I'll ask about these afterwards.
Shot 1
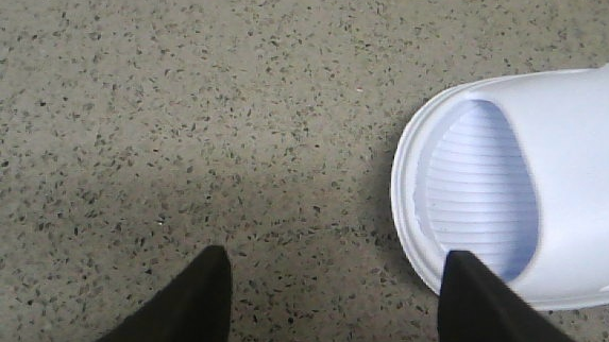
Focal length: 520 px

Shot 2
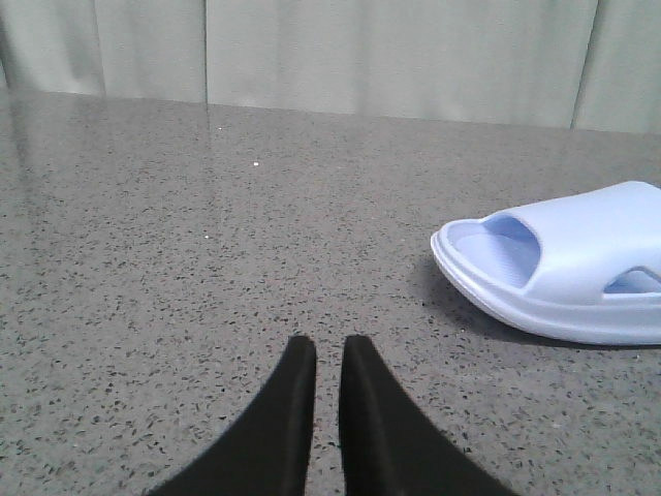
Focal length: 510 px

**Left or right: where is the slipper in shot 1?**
right

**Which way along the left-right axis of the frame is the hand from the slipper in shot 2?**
left

